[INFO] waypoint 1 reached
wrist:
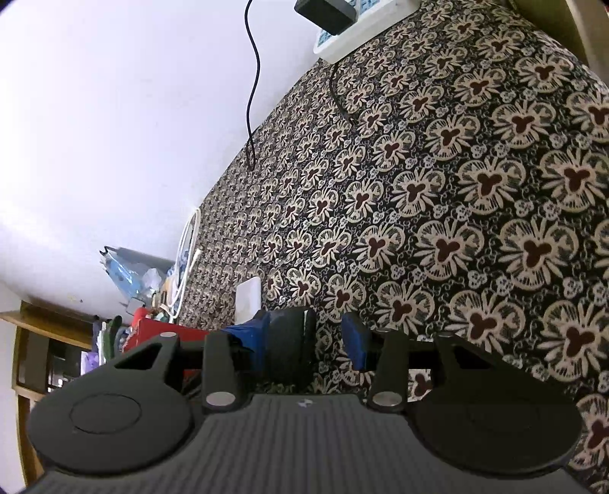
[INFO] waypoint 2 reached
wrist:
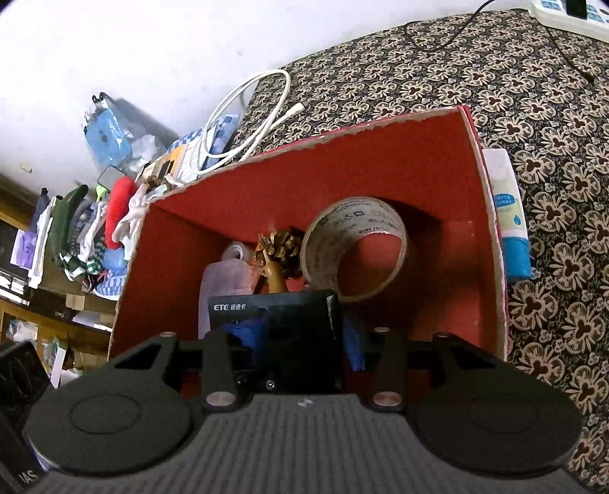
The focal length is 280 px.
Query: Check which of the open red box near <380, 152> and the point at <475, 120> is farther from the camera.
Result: The point at <475, 120>, I'd say.
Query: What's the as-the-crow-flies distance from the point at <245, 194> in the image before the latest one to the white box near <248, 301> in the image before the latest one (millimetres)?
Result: 212 mm or so.
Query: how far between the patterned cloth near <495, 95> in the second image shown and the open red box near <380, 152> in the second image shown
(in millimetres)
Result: Estimated: 216 mm.
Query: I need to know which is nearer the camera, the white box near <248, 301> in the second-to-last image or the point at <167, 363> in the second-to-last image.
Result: Looks like the point at <167, 363> in the second-to-last image.
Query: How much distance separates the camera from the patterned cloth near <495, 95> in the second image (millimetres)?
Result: It's roughly 234 mm from the lens.
